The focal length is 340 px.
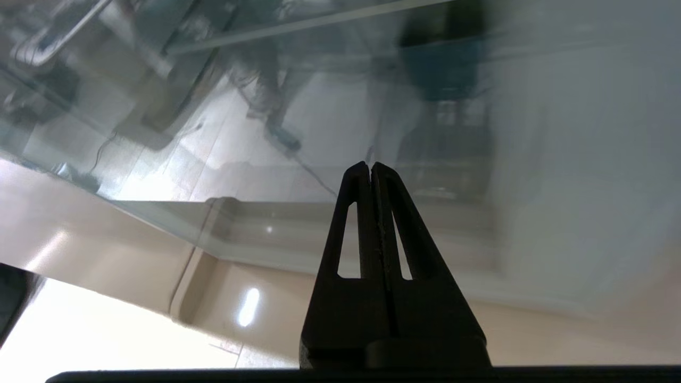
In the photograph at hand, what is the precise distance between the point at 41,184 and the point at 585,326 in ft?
3.262

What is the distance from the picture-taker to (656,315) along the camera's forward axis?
0.266 meters

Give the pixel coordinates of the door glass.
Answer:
[319,105]

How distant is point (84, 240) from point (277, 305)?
421mm

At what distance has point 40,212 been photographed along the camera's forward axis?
2.297ft

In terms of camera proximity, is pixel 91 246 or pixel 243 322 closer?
pixel 243 322

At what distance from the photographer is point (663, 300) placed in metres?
0.269

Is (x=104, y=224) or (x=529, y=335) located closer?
(x=529, y=335)

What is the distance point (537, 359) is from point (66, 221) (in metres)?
0.772

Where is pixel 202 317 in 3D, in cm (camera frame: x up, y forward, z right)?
(-15.3, 41.9, -16.9)

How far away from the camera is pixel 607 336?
27.1 centimetres

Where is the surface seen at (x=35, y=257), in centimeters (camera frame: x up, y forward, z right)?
(-12.1, 61.9, -55.1)

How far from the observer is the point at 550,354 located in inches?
10.96

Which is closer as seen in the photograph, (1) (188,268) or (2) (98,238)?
(1) (188,268)

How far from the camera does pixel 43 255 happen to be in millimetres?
614

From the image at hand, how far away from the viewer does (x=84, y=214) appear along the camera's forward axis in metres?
0.631

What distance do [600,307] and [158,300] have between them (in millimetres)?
489

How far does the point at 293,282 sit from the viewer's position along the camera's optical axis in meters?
0.394
